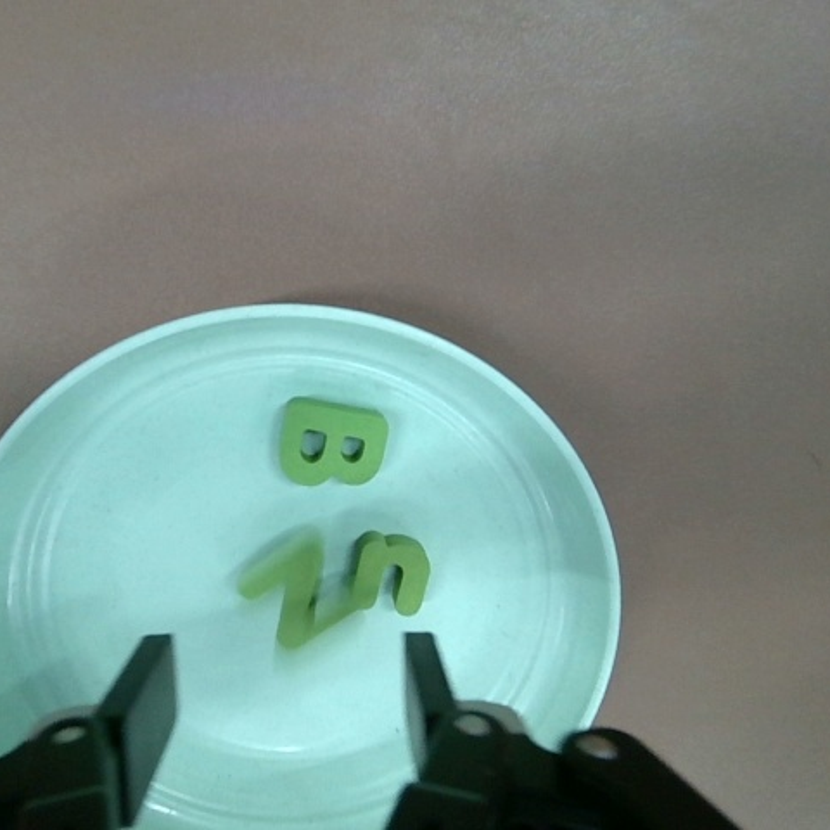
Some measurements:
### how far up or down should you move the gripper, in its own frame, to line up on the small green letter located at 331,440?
It's 49 millimetres up.

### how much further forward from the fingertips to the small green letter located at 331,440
About 42 millimetres along the axis.

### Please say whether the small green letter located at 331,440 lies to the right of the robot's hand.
Yes.

